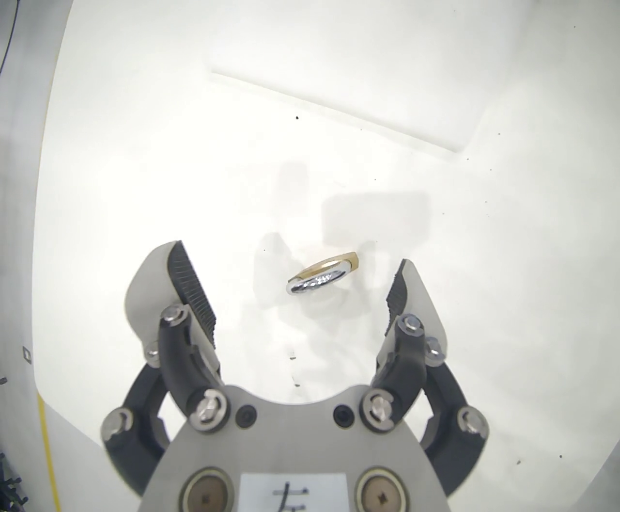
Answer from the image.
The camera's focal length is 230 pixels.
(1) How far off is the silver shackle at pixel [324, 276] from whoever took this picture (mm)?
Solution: 122 mm
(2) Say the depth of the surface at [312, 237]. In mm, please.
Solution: 174 mm
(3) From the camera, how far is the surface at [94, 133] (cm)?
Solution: 21 cm
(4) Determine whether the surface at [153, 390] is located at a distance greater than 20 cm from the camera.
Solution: No
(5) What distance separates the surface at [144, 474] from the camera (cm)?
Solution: 6 cm
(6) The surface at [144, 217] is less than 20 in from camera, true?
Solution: Yes
